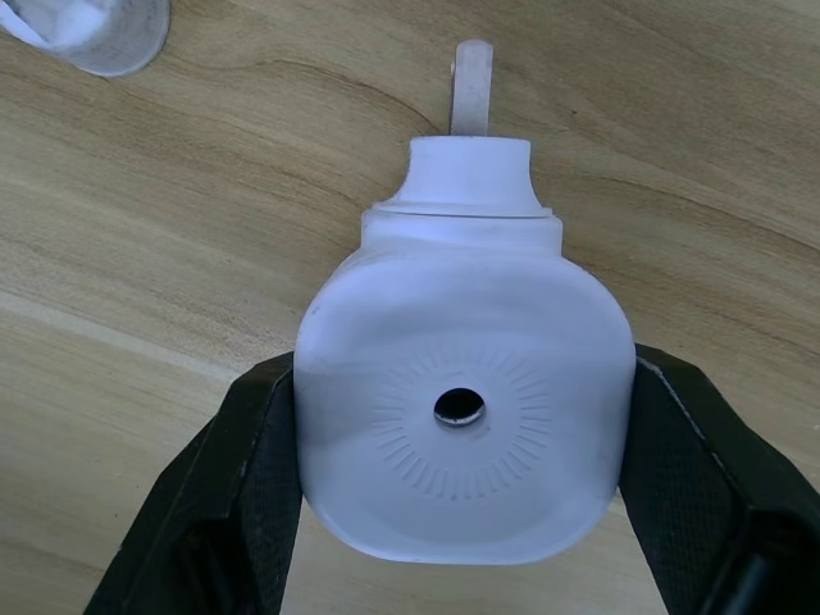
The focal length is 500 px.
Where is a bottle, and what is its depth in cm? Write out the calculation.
Location: (465, 359)
Edge pixels: (465, 136), (465, 563)
Span in the image = 563 - 136 = 427 px
Real span ≈ 7.1 cm
Depth = focal length * real span / span in the image = 500 * 7.1 / 427 = 8.3 cm
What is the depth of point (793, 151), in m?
0.109
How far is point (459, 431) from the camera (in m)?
0.083
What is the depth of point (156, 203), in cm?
11.1
